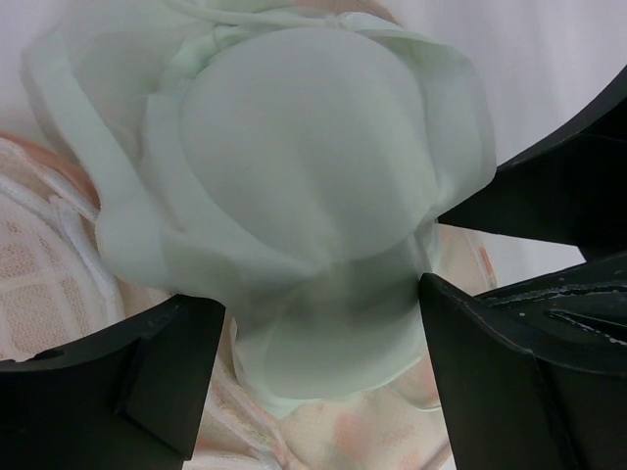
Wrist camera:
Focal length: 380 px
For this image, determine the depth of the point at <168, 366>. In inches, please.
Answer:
3.8in
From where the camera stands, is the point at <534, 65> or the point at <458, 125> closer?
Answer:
the point at <458, 125>
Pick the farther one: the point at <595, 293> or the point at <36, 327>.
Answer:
the point at <36, 327>
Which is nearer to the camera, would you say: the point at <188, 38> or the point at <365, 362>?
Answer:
the point at <365, 362>
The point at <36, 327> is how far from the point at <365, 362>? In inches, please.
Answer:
5.3in
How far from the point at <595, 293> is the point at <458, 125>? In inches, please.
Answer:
2.8in
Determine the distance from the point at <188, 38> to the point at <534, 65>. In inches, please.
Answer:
10.1in
